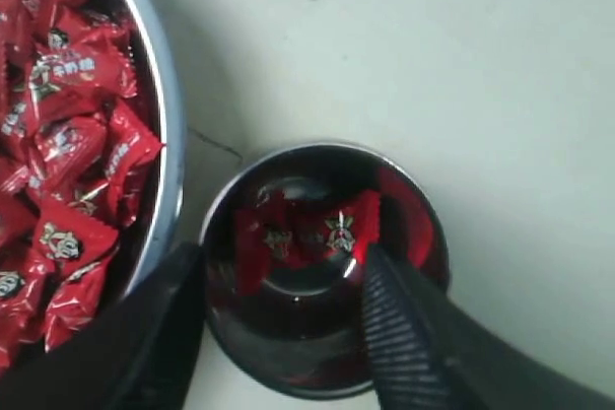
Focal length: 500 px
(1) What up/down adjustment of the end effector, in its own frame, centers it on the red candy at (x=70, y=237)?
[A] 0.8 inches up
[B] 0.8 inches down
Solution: B
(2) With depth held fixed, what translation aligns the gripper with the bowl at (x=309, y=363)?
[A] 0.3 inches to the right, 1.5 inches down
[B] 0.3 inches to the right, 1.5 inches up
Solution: A
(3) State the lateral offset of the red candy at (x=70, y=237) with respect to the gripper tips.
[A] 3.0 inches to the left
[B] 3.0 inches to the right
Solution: A
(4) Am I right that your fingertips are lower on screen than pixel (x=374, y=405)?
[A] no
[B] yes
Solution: A
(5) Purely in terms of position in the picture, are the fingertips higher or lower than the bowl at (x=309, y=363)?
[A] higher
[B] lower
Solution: A
